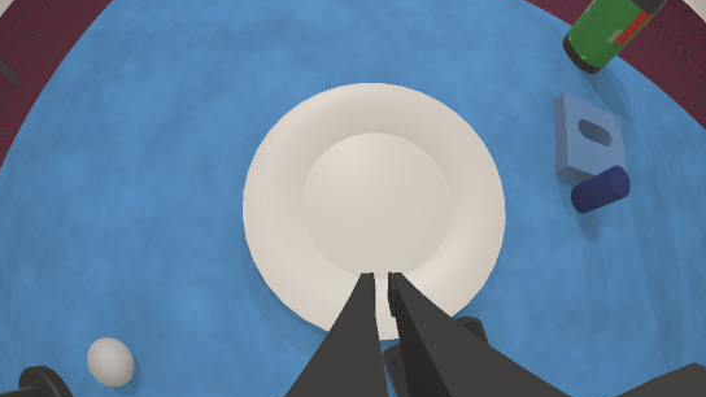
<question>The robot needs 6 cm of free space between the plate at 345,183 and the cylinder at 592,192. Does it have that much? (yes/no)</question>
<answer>Yes.</answer>
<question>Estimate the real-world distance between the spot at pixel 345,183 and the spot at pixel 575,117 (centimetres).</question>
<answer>25</answer>
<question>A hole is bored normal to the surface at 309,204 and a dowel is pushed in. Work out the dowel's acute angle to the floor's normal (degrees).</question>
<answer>0</answer>
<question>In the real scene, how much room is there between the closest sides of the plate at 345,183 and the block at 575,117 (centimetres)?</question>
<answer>8</answer>
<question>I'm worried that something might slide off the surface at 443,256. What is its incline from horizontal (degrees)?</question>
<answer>20</answer>
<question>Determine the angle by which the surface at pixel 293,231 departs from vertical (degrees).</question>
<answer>69</answer>
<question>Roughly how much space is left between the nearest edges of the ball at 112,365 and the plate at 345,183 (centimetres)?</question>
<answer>14</answer>
